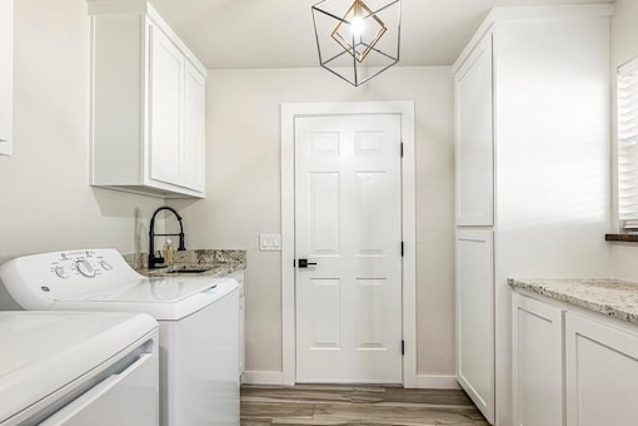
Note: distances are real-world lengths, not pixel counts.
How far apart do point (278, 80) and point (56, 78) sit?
1.44 metres

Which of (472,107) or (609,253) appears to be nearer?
(609,253)

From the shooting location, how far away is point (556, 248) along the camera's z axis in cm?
195

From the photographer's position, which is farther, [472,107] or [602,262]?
[472,107]

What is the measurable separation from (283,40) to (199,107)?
0.79m

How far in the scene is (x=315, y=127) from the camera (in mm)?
2822

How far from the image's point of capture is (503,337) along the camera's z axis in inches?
77.9

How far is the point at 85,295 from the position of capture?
1.35 metres

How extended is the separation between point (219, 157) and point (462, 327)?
7.05ft

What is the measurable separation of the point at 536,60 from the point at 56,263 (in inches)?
97.2

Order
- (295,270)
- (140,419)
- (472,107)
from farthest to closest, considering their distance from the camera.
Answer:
(295,270) > (472,107) > (140,419)

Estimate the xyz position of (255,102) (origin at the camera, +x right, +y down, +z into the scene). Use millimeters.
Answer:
(-477, -836, 2863)

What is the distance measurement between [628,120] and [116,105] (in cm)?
268

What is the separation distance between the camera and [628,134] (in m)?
1.88

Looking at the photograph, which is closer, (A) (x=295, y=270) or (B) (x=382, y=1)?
(B) (x=382, y=1)

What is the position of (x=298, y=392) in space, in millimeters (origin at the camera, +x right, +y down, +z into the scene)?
(-145, 1283, 2602)

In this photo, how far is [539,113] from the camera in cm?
200

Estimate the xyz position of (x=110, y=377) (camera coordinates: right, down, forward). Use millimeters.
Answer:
(-494, 391, 875)

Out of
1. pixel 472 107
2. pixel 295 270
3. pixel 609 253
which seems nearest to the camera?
pixel 609 253

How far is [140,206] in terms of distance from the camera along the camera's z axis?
2.54m

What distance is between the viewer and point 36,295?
124cm

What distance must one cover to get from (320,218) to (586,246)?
64.8 inches

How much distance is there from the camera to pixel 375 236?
276 cm
